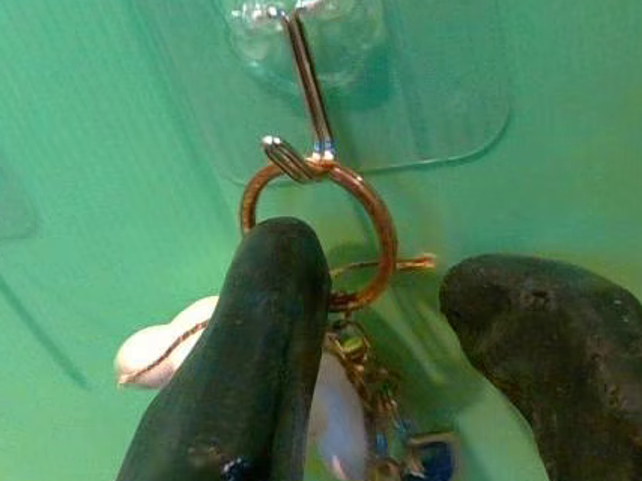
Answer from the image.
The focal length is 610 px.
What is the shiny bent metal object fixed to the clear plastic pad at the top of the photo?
It is a metal hook.
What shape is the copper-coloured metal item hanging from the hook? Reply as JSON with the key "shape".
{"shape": "ring"}
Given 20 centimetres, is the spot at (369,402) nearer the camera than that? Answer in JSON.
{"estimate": true}
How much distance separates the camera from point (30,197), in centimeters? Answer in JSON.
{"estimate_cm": 13.2}
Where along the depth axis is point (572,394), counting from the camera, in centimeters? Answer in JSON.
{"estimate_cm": 6.8}
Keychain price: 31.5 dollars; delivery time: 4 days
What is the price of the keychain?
31.5 dollars
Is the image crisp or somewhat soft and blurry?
Somewhat soft and blurry
